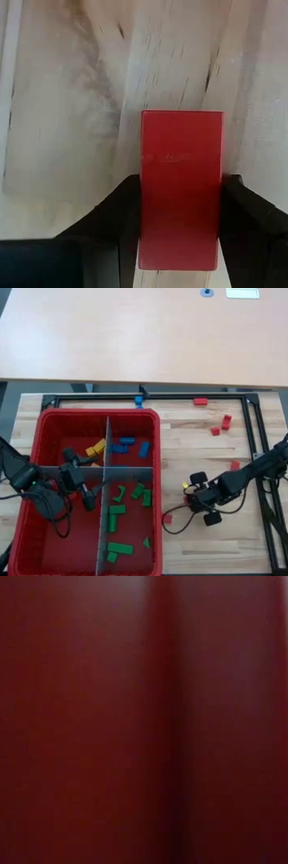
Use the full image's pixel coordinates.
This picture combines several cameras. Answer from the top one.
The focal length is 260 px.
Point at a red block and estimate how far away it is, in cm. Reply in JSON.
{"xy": [181, 185], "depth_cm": 9.0}
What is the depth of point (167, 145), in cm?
8.9
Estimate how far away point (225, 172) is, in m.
0.099
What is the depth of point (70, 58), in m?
0.094
